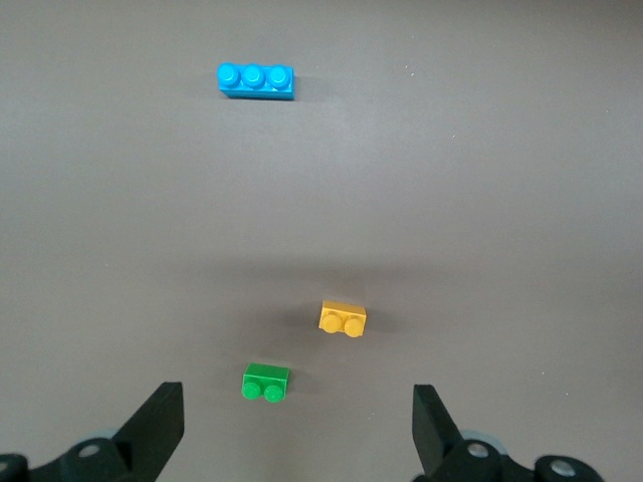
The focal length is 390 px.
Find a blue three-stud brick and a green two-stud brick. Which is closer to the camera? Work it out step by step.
Blue three-stud brick: at (253, 80), depth ≈ 48.3 cm
Green two-stud brick: at (266, 381), depth ≈ 55.4 cm
Depths: 48.3 < 55.4
Closer to the camera: blue three-stud brick
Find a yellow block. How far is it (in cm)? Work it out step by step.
Location: (340, 316)
Opposite edges: (320, 315), (364, 323)
Size in the image = sqrt((364 - 320)^2 + (323 - 315)^2) = 45 px
Physical size ≈ 6.1 cm
Depth = focal length * physical size / size in the image = 390 * 6.1 / 45 = 52.9 cm
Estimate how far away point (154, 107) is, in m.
0.535
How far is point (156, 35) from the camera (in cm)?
52.0
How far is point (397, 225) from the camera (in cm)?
55.8
